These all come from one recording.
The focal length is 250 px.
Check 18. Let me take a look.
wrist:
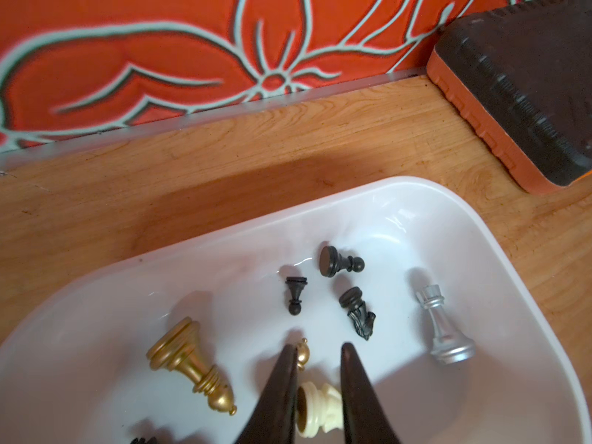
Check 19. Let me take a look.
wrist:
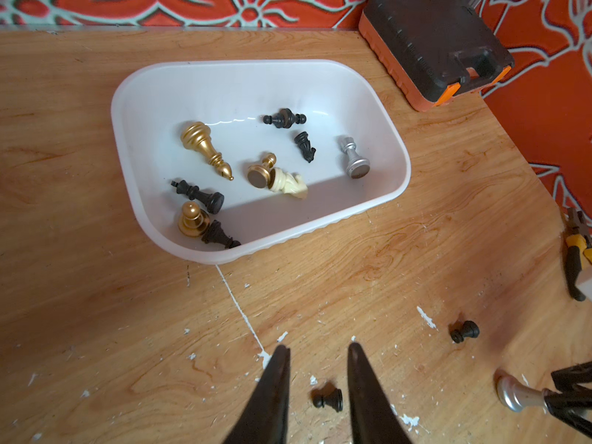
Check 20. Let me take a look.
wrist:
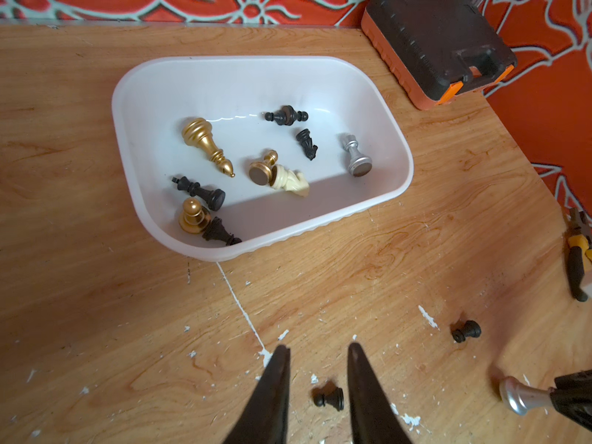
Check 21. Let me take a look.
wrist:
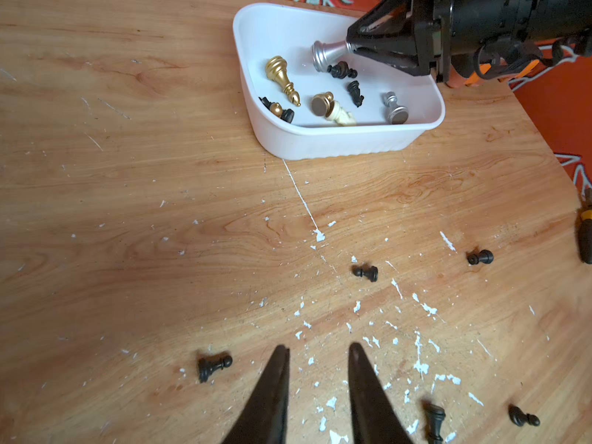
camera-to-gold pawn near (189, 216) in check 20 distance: 21.6 cm
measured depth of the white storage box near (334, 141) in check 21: 25.1 cm
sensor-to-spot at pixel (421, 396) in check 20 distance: 23.3 cm
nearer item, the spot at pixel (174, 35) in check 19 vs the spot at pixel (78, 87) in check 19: The spot at pixel (78, 87) in check 19
